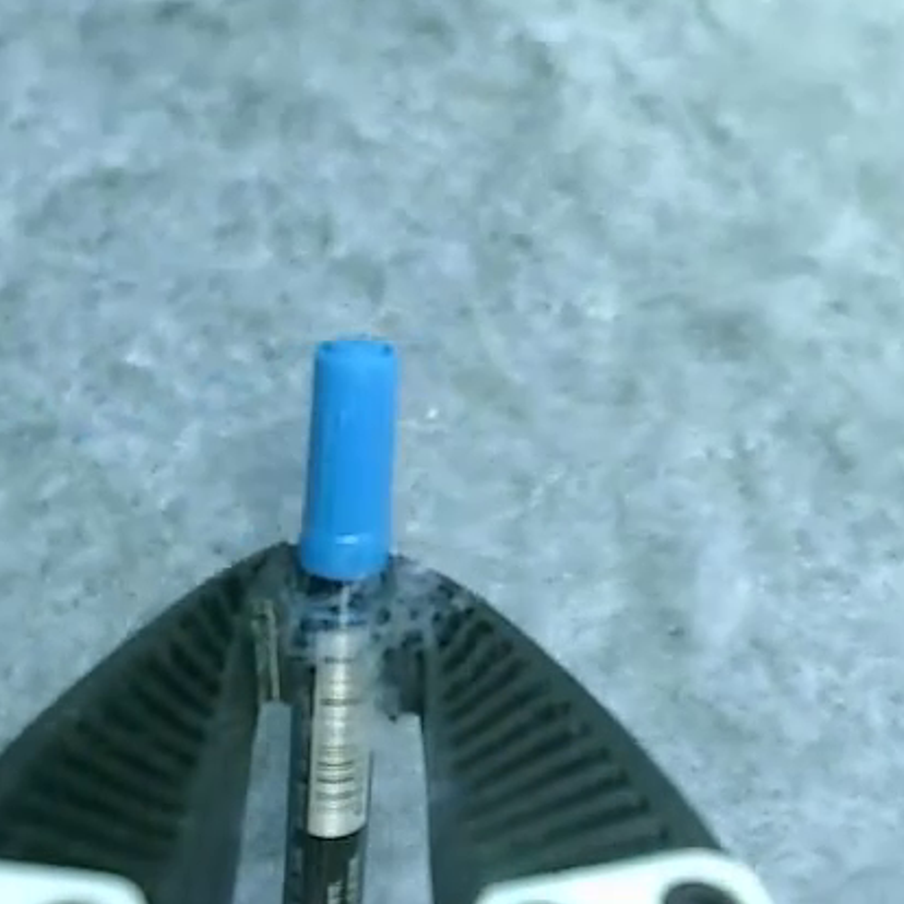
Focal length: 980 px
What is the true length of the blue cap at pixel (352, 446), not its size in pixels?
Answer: 2.8 cm
